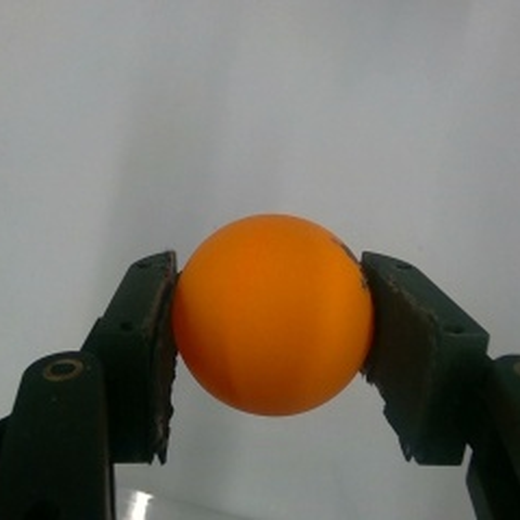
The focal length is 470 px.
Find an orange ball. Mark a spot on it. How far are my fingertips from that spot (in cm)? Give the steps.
Where the fingertips would meet: at (267, 291), depth ≈ 11.4 cm
Orange ball: at (274, 315), depth ≈ 7.6 cm
Ahead = object depth - fingertip depth = 7.6 - 11.4 = -3.8 cm
Right of the fingertips ≈ -0.2 cm
Down from the fingertips ≈ 0.1 cm
Total distance = √(ahead² + right² + down²) = √((-3.8)² + (-0.2)² + 0.1²) = 3.8 cm
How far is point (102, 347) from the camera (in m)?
0.066
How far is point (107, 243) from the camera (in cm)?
33.1
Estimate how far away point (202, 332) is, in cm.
8.0
